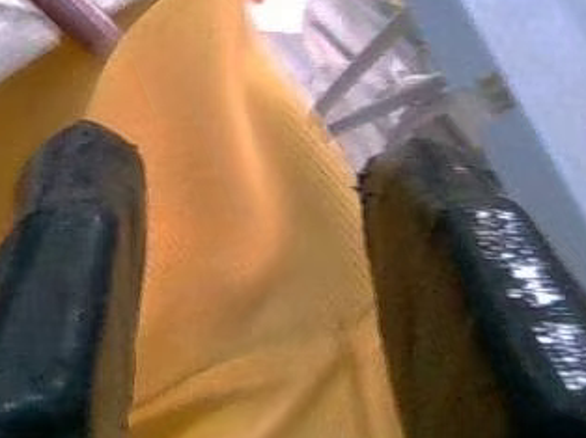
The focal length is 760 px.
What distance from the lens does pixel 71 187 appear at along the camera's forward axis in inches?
3.06

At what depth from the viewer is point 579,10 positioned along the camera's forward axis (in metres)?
0.86

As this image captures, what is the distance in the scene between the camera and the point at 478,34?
1.813ft

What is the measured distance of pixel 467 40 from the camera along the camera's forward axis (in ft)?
1.83

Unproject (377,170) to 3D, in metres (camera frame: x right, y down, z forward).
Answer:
(0.011, -0.006, 0.099)

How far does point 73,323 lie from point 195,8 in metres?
0.08

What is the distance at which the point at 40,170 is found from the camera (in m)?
0.08

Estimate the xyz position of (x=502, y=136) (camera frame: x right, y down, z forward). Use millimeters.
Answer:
(144, -58, 546)

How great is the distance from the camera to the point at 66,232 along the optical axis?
69 mm

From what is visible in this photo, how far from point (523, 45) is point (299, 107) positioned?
0.53 meters

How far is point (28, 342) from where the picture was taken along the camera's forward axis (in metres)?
0.06

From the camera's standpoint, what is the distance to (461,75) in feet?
1.83

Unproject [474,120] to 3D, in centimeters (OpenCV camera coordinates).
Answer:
(12.7, -7.1, 55.3)

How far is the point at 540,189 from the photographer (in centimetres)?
53.7
